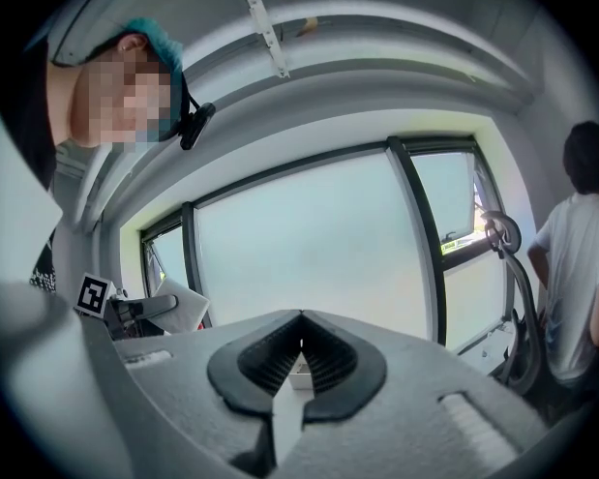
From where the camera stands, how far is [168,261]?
126.7cm

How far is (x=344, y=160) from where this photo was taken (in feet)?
3.02

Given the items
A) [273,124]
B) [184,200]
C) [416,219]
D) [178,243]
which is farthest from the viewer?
[178,243]

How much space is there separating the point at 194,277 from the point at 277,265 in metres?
0.68

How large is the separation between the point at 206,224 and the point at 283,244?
701 mm

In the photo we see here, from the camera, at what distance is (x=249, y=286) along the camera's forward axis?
39.16 inches

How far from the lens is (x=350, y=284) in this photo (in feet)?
2.84

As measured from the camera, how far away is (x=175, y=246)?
1.21m

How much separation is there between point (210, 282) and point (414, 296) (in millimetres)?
1499

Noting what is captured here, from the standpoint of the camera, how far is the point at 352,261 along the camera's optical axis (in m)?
0.87

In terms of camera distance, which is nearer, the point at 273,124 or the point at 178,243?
the point at 273,124

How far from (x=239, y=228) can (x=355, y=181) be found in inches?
34.96

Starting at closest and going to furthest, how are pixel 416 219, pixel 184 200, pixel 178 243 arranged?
pixel 416 219, pixel 184 200, pixel 178 243

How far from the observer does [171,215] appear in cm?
112.2

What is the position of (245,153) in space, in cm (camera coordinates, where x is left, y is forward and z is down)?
(30.9, 73.3, -48.7)

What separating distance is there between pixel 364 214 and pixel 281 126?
2.318 feet

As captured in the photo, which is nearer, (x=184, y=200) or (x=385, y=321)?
(x=385, y=321)

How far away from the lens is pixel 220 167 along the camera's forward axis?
2.589 ft

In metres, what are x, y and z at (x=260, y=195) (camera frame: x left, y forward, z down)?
(0.284, 1.028, -0.318)

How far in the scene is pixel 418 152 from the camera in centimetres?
76.6

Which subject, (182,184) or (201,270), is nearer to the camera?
(182,184)

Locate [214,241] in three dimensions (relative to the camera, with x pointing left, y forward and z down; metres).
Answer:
(0.679, 1.080, 0.017)

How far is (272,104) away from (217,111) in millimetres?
320
